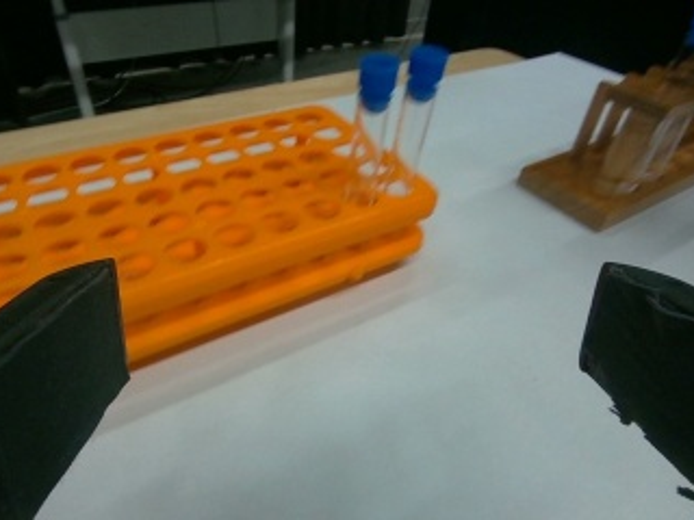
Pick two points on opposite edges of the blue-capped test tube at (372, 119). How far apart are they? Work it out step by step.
Actual size: about 6.9 cm
Opposite edges: (362, 204), (381, 52)
Apparent size = sqrt((381 - 362)^2 + (204 - 52)^2) = 153 px
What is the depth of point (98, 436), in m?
0.19
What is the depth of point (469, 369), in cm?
21.9
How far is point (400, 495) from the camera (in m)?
0.17
